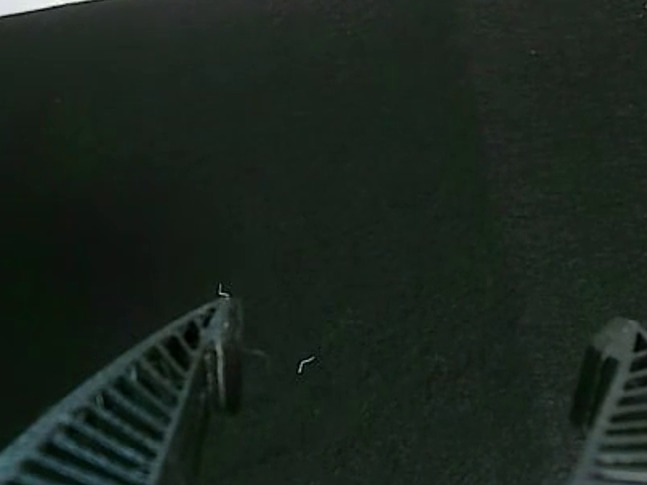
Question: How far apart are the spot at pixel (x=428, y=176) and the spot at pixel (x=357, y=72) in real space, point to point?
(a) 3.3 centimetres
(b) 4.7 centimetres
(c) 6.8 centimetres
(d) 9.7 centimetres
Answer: c

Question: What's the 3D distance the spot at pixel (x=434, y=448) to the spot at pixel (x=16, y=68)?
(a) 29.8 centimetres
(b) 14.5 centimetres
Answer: a

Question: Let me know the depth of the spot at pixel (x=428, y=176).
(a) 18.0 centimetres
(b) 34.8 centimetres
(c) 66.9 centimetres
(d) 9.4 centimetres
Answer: b

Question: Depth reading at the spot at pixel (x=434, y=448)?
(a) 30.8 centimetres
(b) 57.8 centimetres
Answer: a

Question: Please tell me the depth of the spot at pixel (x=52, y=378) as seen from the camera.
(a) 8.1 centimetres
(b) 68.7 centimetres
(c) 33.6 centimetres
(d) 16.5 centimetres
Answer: c

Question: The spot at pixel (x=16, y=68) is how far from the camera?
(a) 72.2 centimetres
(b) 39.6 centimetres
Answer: b

